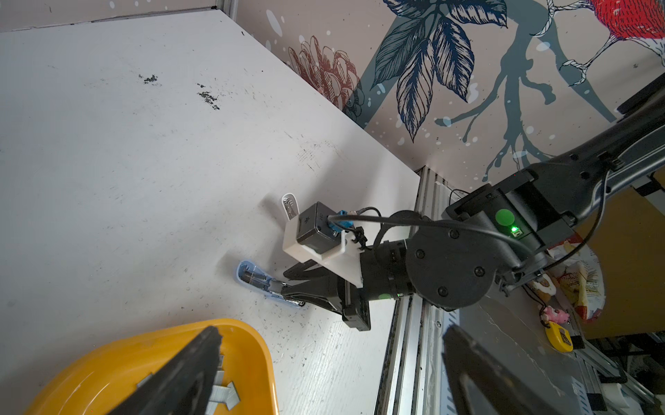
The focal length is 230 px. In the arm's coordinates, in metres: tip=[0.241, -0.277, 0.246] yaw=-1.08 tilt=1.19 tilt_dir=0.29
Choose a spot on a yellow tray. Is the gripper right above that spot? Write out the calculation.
Yellow tray: pixel (100, 379)
Where the gripper would land: (237, 379)
Offset right in the image: about -0.113 m
Offset up in the image: about -0.002 m
Image right, in the arm's axes = (cos(yaw), sin(yaw)) = (cos(-1.08), sin(-1.08)) = (0.471, -0.882)
Image up, in the arm's axes = (-sin(yaw), cos(yaw)) = (0.882, 0.471)
Move = offset right * image right + offset up * image up = -0.113 * (0.471, -0.882) + (-0.002) * (0.882, 0.471) = (-0.055, 0.099) m
Goal = tip + move = (0.241, -0.277) + (-0.055, 0.099) = (0.186, -0.178) m
Distance to move = sqrt((-0.055)^2 + 0.099^2) = 0.113 m
Lined up (within 0.02 m)? 0.113 >= 0.02, so no
